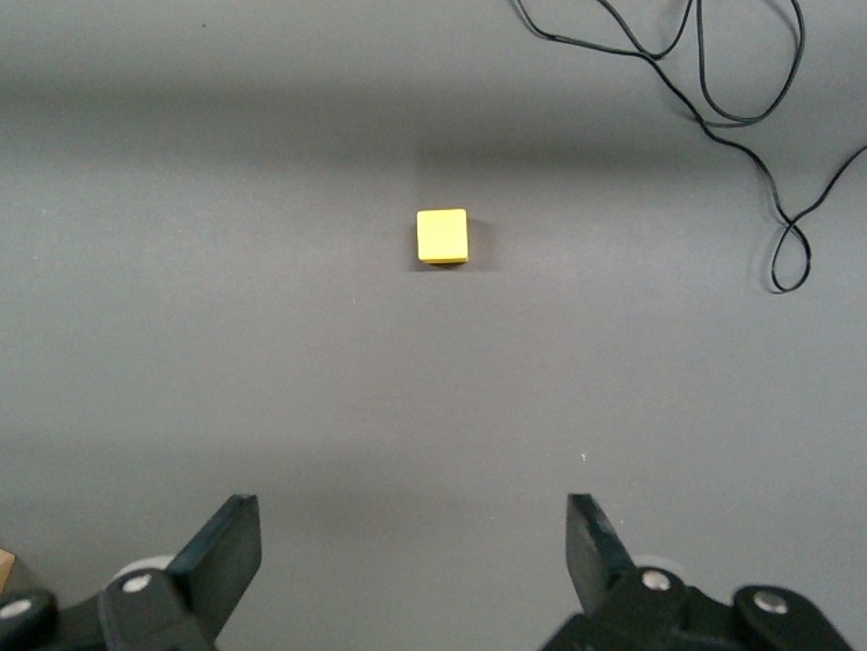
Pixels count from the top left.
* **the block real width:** 53 millimetres
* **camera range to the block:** 537 millimetres
